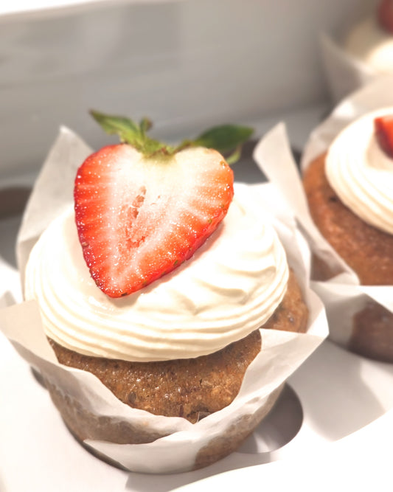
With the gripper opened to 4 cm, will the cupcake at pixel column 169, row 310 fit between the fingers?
no
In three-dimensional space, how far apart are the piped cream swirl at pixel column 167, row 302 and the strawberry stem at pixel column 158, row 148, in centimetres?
4.5 cm
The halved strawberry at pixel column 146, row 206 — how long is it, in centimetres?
5.3 cm
